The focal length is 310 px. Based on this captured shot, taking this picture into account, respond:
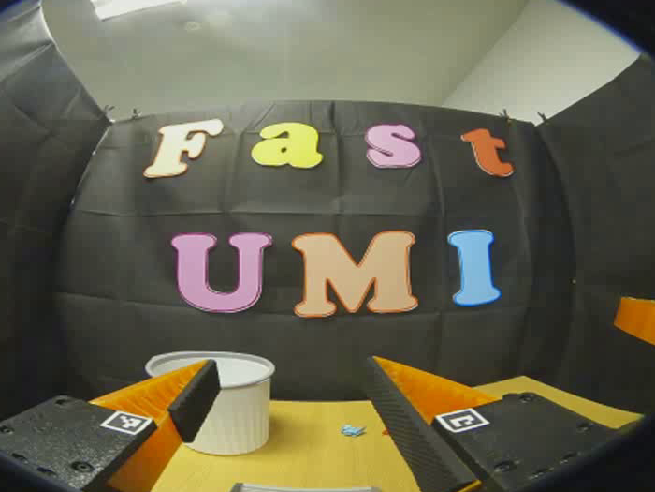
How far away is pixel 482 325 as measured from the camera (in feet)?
2.001

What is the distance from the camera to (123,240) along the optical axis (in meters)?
0.585

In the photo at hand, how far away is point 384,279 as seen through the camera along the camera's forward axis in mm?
607

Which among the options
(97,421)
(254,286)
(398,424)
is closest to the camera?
(97,421)

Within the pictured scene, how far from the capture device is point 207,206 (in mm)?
616

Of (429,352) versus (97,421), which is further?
(429,352)

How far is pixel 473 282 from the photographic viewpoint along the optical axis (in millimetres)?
615

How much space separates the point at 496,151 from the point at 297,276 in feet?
2.113

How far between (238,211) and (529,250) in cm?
71.5

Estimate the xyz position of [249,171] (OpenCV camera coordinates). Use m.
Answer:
(-0.172, -0.192, 0.635)

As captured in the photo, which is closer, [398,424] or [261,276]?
[398,424]

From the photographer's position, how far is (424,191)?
648 mm

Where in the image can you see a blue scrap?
[353,430]

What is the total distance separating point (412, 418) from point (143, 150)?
808 millimetres

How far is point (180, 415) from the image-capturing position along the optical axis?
0.267 feet

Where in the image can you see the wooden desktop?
(301, 455)

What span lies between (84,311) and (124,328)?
135mm

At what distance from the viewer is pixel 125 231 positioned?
0.589 meters

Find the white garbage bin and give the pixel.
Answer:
(222, 404)

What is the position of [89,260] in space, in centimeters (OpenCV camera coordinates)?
(-58.3, 4.1, 56.8)
